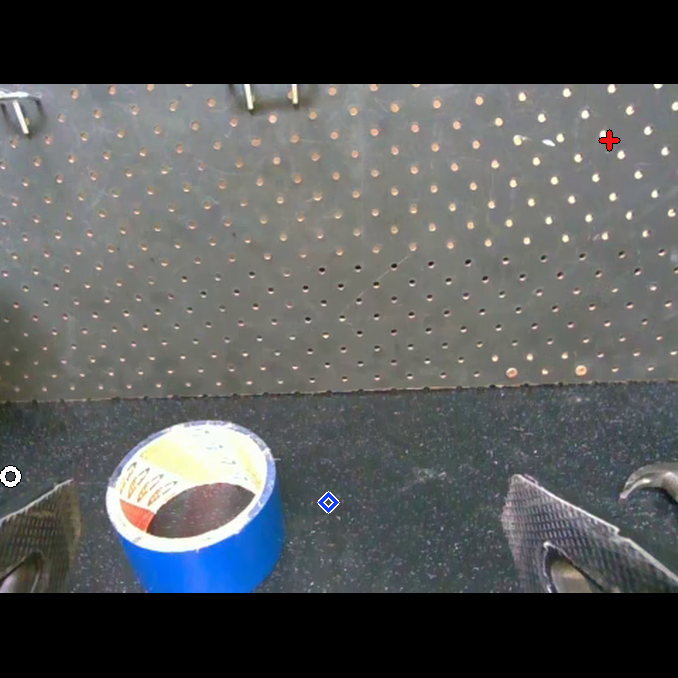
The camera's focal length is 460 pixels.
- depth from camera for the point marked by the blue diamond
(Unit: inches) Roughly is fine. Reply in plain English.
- Roughly 11 inches.
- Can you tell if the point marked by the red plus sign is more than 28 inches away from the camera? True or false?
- False.
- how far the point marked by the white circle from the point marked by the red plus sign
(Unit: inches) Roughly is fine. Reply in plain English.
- Roughly 18 inches in a straight line.
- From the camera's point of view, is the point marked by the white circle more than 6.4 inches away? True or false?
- True.
